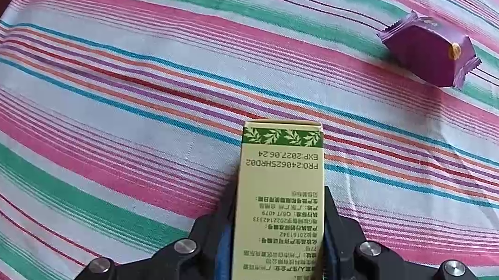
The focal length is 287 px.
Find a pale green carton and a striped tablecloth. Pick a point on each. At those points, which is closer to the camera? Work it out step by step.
Pale green carton: pixel (280, 211), depth ≈ 9.2 cm
Striped tablecloth: pixel (185, 72), depth ≈ 14.2 cm
Depths: 9.2 < 14.2
Closer: pale green carton
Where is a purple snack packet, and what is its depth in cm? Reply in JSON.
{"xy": [431, 56], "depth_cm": 14.6}
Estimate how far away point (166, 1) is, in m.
0.16
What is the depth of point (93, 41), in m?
0.14
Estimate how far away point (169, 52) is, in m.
0.14
